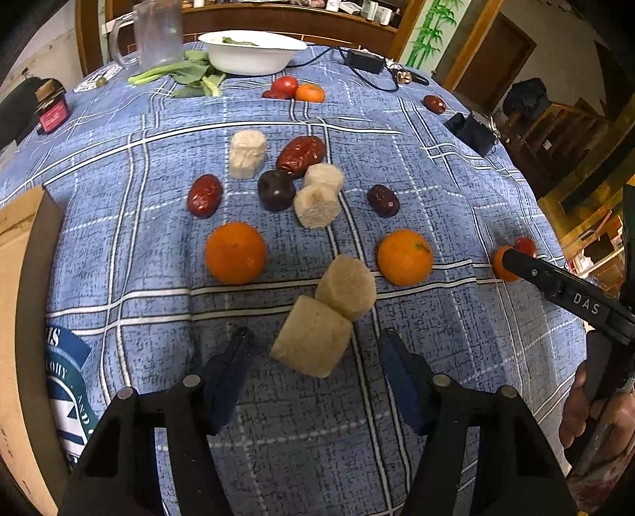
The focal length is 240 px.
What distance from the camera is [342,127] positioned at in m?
0.196

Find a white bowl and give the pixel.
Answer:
(254,52)

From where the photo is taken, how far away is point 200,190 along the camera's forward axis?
0.135m

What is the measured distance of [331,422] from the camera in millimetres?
110

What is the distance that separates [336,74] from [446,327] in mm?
376

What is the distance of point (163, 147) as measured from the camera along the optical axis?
15.4 centimetres

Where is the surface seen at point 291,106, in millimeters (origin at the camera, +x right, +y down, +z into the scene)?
(-26, -168, 213)

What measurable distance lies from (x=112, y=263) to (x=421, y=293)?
20.8 centimetres

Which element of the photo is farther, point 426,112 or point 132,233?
point 426,112

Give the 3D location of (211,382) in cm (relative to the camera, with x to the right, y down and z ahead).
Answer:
(-3.6, 4.0, 7.3)

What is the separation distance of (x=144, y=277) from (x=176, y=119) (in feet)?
0.531

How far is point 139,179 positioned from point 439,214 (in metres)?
0.249

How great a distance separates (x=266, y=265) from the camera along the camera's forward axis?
14.2cm

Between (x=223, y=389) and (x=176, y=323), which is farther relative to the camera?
(x=176, y=323)

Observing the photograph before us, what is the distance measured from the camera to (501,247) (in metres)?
0.179

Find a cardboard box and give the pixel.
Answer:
(19, 302)

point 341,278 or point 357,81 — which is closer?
point 341,278

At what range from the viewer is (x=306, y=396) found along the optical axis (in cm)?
11.5

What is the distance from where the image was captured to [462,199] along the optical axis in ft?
0.652

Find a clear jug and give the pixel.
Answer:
[156,34]
